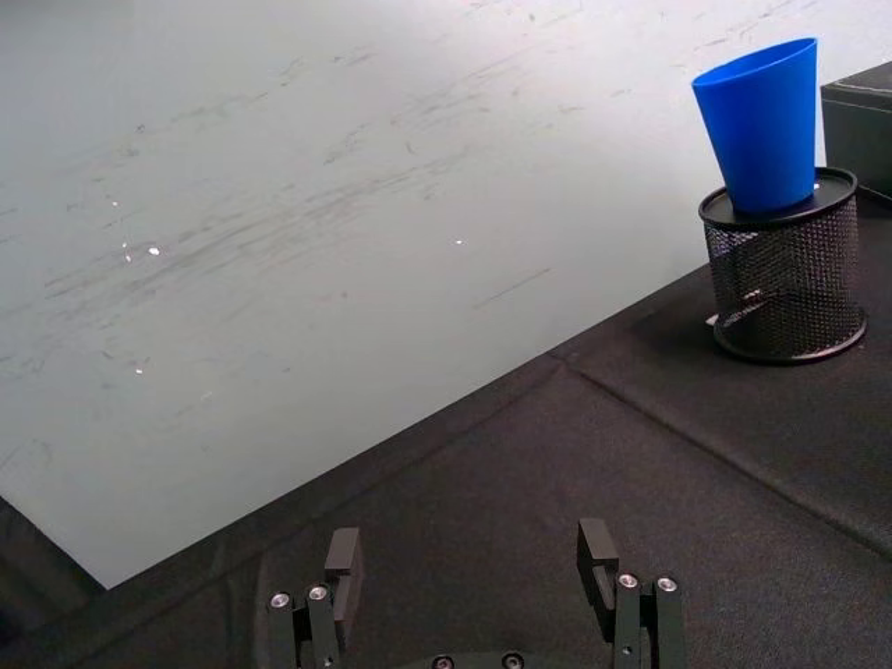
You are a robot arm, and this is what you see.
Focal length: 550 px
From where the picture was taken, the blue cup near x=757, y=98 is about 0.29 metres away.
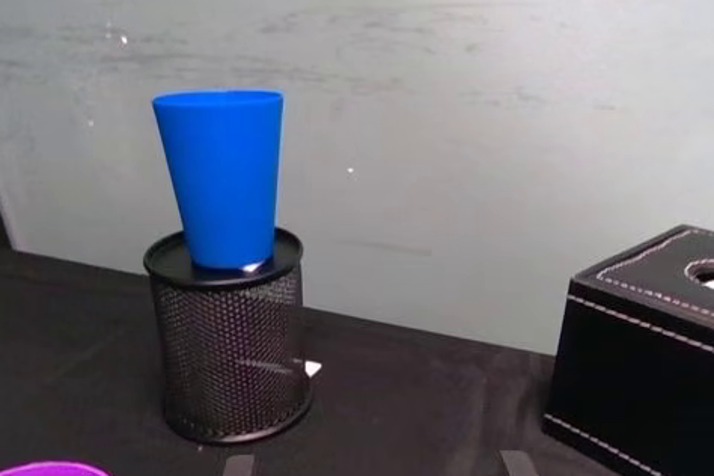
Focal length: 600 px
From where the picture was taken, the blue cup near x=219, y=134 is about 0.26 metres away.
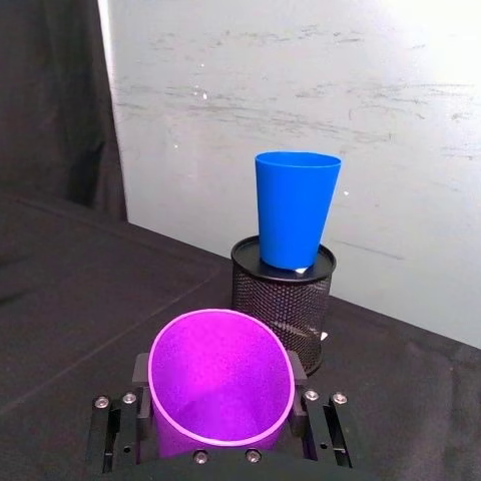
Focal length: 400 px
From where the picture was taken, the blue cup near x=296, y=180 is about 0.27 metres away.
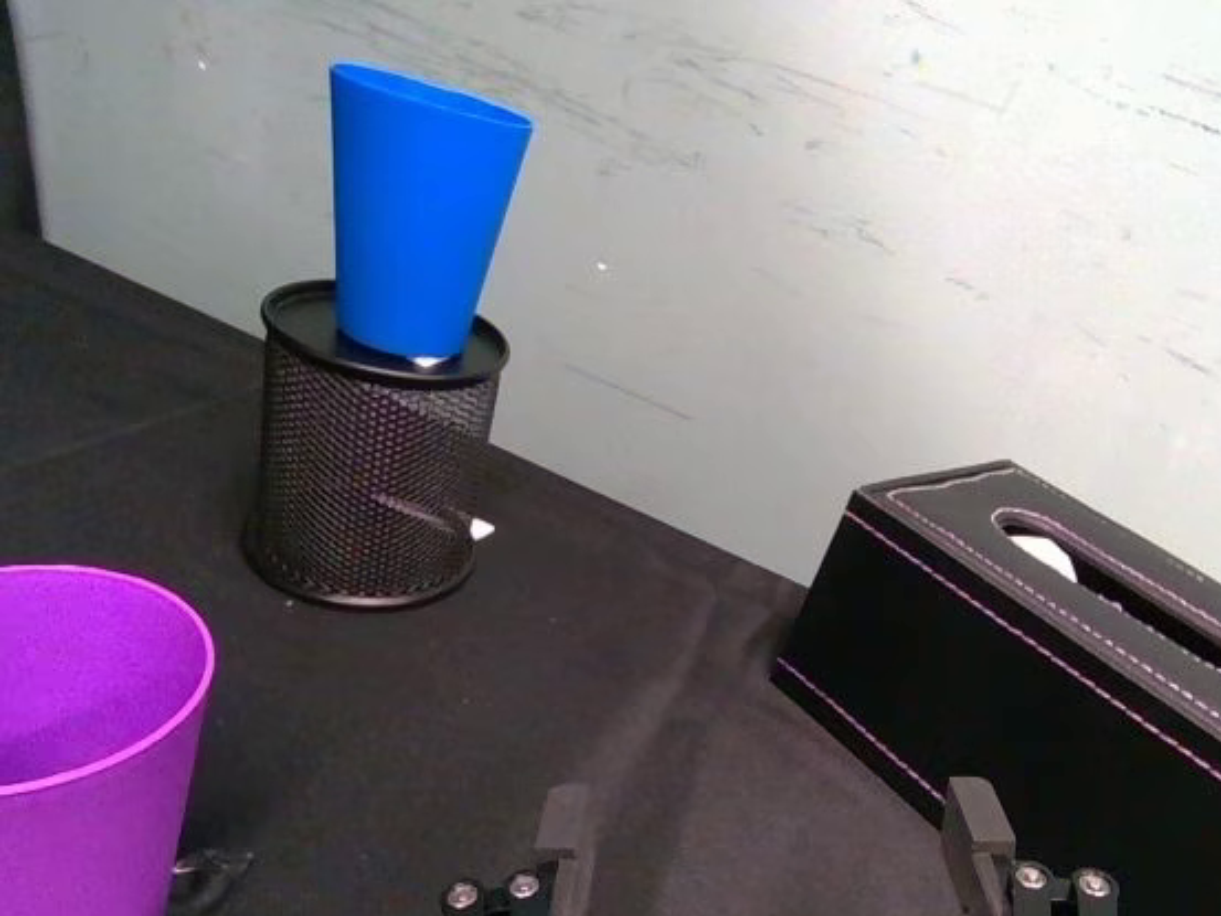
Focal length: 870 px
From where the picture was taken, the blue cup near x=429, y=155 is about 0.26 metres away.
